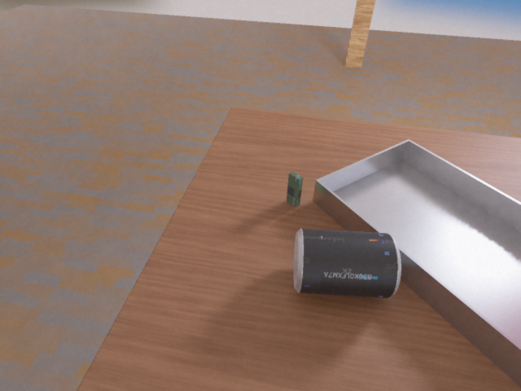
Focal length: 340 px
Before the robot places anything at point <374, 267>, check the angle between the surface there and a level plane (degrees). Approx. 42°
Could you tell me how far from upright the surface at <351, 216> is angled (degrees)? Approx. 1°
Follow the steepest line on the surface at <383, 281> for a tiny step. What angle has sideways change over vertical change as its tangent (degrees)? Approx. 24°
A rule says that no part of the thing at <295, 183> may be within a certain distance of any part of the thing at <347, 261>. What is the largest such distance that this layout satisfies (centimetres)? Approx. 9.0 cm
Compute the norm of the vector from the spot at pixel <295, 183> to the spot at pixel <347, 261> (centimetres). Approx. 16.3 cm
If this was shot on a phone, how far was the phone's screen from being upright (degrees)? Approx. 42°
